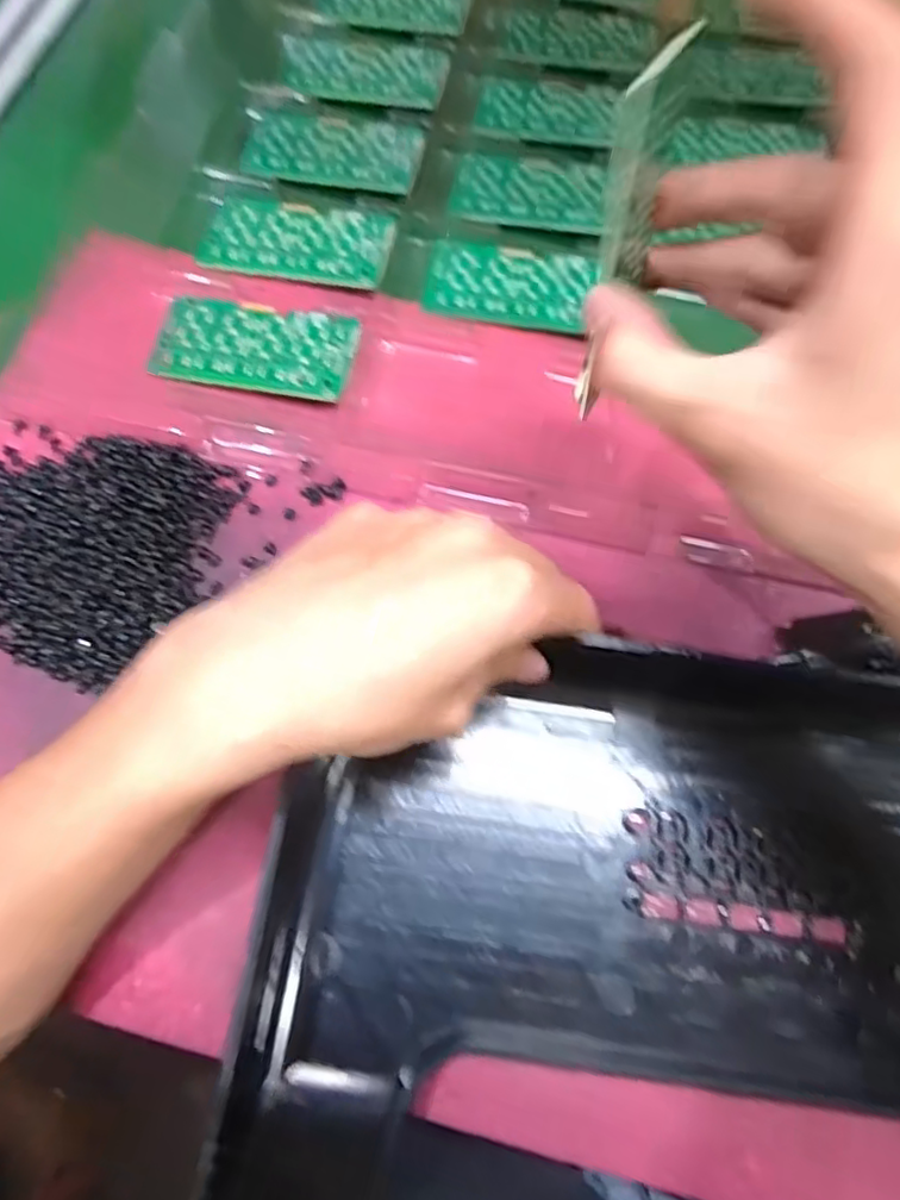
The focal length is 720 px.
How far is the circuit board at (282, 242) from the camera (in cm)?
37.2
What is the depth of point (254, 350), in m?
0.339
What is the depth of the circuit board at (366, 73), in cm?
42.3
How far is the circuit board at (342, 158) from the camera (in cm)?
39.7
